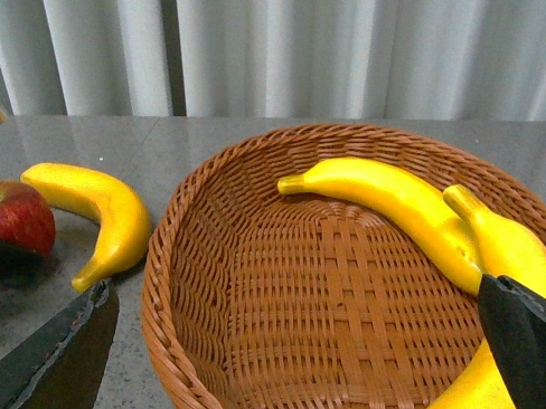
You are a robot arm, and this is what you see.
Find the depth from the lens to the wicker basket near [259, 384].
248 millimetres
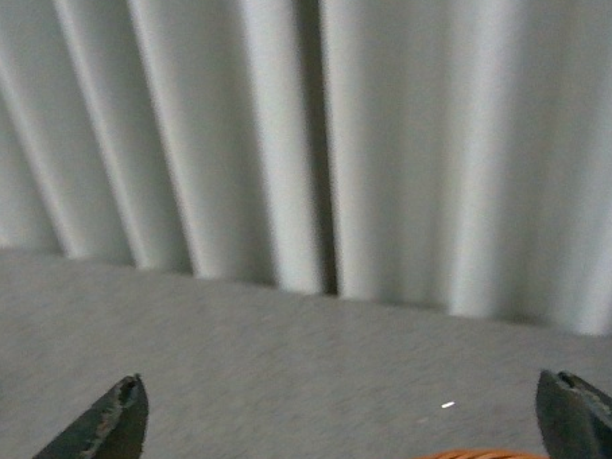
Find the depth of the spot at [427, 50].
441 millimetres
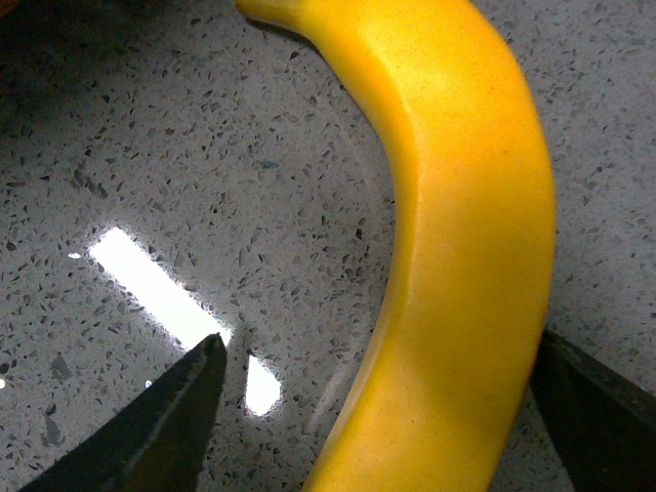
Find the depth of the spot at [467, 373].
82 millimetres
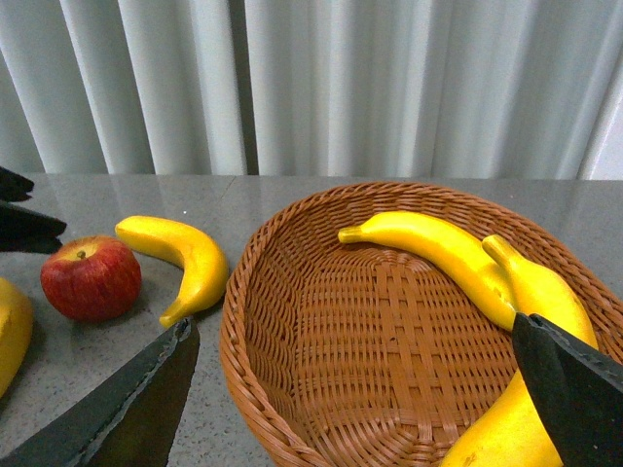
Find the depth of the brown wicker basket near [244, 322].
241 millimetres
